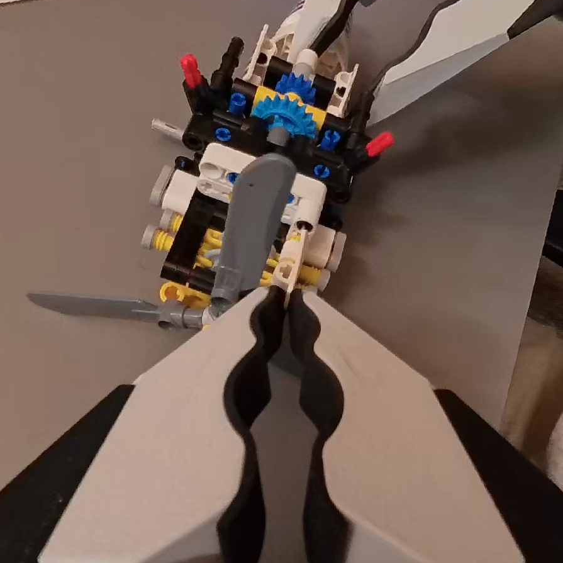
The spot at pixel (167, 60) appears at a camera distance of 26.1 cm.
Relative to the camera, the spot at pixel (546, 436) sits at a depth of 30.8 cm.
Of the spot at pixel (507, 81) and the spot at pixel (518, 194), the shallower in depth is the spot at pixel (518, 194).
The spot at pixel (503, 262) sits 25.5 cm from the camera.
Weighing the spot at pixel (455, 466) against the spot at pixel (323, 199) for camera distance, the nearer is the spot at pixel (455, 466).
